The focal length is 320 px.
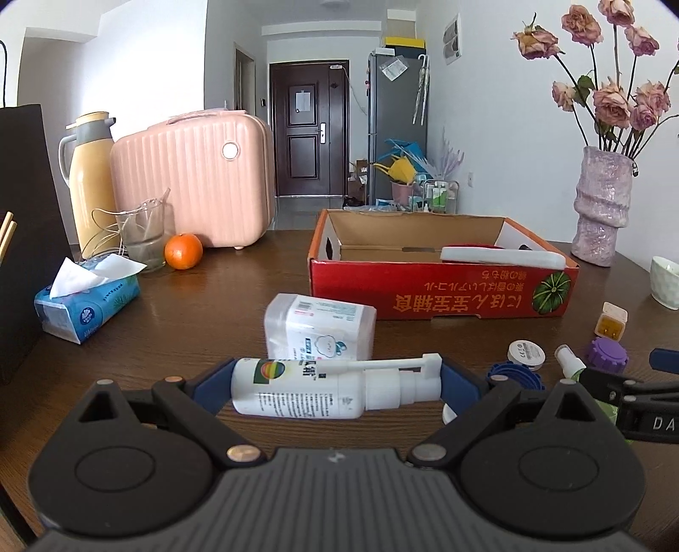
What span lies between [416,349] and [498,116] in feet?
5.07

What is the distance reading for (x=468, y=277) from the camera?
12.39 inches

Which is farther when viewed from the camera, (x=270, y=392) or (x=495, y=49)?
(x=495, y=49)

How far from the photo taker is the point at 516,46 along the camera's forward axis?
0.96 meters

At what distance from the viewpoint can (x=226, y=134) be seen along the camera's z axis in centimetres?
44.4

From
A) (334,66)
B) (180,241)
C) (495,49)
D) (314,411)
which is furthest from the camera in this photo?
(334,66)

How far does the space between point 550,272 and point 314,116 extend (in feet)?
15.31

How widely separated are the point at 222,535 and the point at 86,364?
34.0cm

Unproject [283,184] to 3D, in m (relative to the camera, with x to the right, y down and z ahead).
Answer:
(-0.839, -1.525, 4.706)

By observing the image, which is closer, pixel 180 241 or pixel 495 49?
pixel 180 241

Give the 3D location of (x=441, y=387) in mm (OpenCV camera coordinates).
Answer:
(45, 45, 128)

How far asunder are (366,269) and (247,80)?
418.6 cm

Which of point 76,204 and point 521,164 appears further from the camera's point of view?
point 521,164

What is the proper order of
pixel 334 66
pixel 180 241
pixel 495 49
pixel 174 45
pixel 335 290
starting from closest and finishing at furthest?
pixel 335 290 → pixel 180 241 → pixel 495 49 → pixel 174 45 → pixel 334 66

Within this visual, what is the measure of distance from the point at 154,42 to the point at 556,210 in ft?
10.78

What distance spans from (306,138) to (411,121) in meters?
2.13

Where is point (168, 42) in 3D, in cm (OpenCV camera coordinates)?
(-152.0, -215.8, 191.6)

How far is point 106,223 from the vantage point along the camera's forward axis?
509 millimetres

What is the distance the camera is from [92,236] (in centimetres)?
51.0

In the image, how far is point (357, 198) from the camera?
420.5cm

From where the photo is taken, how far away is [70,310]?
0.26 m

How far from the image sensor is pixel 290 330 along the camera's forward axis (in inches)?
9.40

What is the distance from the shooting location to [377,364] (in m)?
0.14
